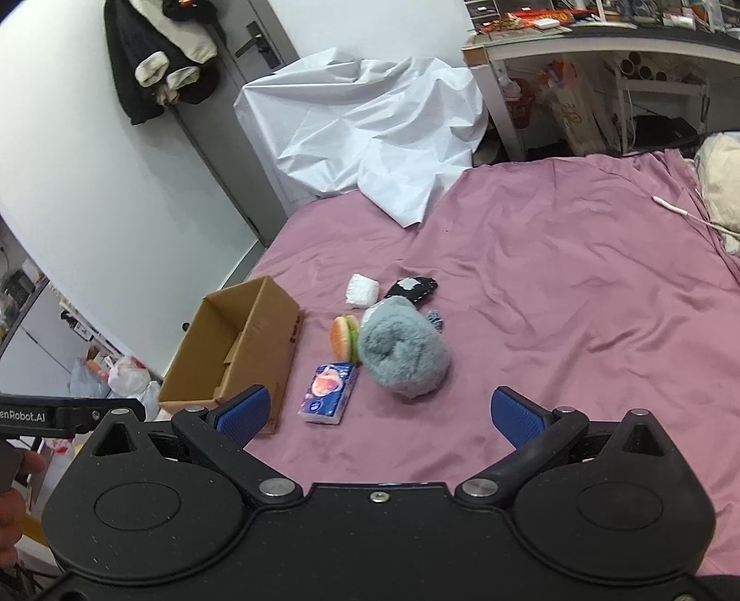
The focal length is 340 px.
Given point x=117, y=313 and point x=603, y=202, the farther one from the lens is point x=117, y=313.
The range from the camera to point x=238, y=182 is 156.1cm.
The camera depth at point x=461, y=257 is 46.0cm.
